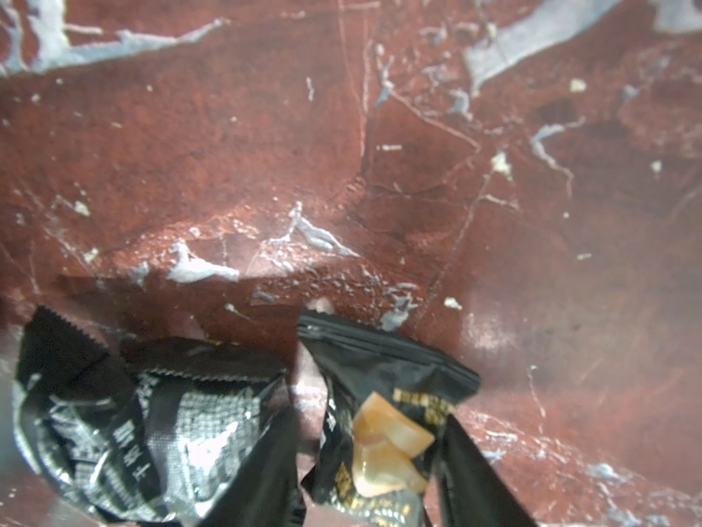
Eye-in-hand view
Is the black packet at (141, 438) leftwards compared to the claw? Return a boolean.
true
